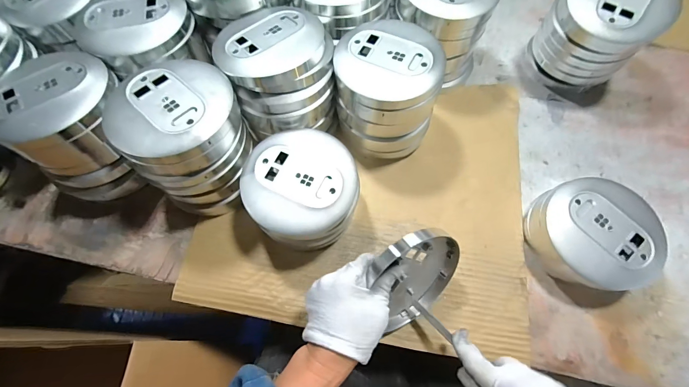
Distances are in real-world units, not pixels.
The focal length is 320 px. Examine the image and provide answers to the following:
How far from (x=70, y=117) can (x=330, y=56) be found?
299 mm

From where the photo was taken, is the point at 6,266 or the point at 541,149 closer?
the point at 541,149

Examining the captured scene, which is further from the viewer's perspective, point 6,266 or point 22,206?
point 6,266

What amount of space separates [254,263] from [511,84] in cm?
51.0

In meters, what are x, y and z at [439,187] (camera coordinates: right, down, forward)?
(0.139, -0.009, 0.466)

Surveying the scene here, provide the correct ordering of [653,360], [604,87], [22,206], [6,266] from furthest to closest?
1. [6,266]
2. [604,87]
3. [22,206]
4. [653,360]

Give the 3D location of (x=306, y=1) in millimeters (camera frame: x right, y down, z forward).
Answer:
(-50, -254, 420)

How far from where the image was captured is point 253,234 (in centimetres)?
43.8

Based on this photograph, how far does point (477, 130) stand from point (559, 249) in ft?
0.680

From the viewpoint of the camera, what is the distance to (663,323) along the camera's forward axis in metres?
0.393

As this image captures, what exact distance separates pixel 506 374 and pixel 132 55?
21.21 inches

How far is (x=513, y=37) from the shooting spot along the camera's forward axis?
59.5 cm

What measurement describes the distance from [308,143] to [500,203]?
0.284 meters

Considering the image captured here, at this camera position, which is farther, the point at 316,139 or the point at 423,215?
the point at 423,215

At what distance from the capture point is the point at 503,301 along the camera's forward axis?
400mm

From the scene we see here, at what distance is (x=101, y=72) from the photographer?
36.8 cm

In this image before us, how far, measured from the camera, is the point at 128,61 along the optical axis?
0.400 meters

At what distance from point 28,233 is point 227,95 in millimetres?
366

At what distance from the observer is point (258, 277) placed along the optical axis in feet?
1.365

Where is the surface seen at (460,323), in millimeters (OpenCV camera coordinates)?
(143, 160, 392)

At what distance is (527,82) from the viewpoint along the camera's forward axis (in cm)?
54.7

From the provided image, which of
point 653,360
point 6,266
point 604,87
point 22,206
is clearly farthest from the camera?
point 6,266

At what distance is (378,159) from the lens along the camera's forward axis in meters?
0.486
